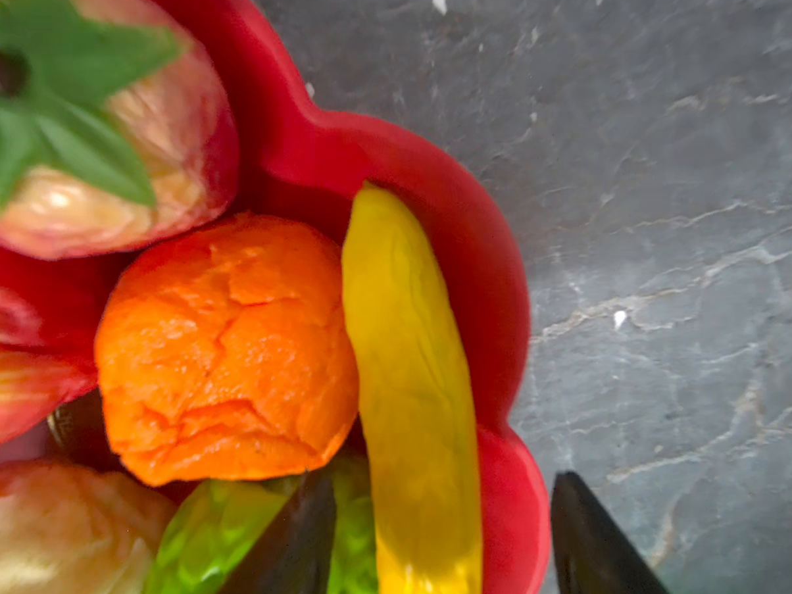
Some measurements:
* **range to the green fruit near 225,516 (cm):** 11.2
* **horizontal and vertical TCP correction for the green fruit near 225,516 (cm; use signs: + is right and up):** [-5.5, -2.2]
